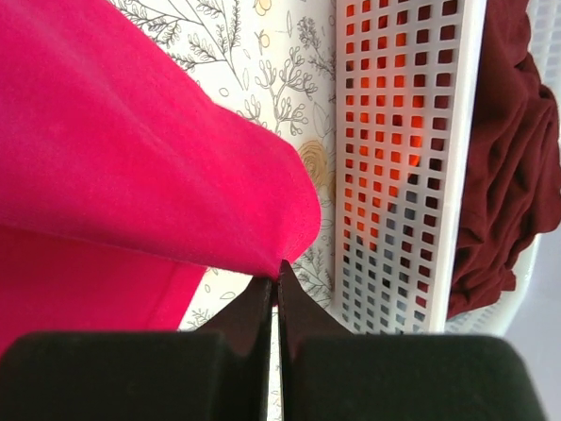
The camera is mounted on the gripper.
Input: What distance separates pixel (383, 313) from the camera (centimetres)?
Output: ~25.2 centimetres
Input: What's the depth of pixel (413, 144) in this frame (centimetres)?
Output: ~20.3 centimetres
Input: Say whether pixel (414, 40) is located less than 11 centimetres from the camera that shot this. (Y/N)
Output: N
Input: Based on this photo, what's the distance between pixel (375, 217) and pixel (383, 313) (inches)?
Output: ~2.7 inches
